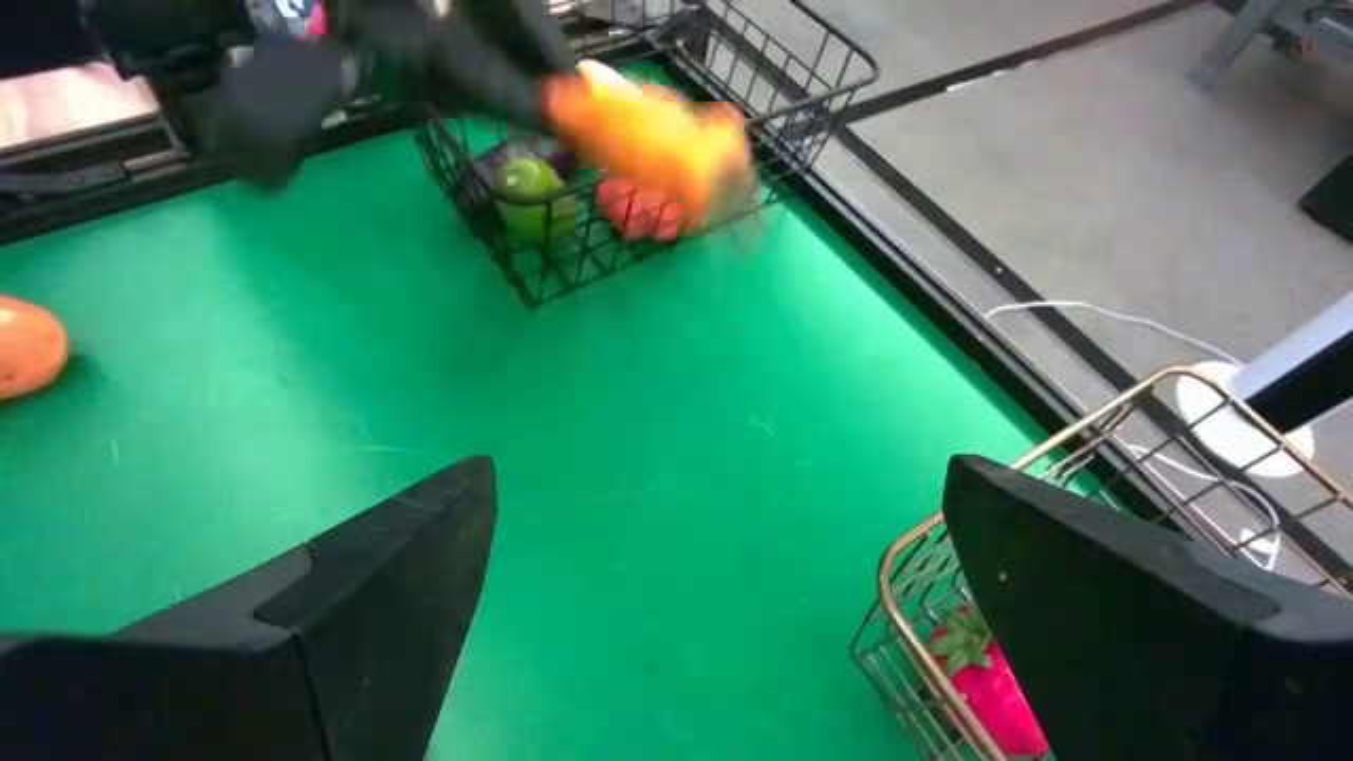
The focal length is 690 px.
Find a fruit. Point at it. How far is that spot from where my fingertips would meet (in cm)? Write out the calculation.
Where the fingertips would meet: at (741, 493), depth ≈ 10.9 cm
Fruit: at (34, 347), depth ≈ 37.0 cm
Forward = object depth - fingertip depth = 37.0 - 10.9 = 26.1 cm
Right of the fingertips ≈ -35.9 cm
Down from the fingertips ≈ -3.4 cm
Straight-line distance = √(forward² + right² + down²) = √(26.1² + (-35.9)² + (-3.4)²) = 44.5 cm
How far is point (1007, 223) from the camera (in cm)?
190.0
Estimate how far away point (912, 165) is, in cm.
200.1
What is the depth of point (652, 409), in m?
0.430
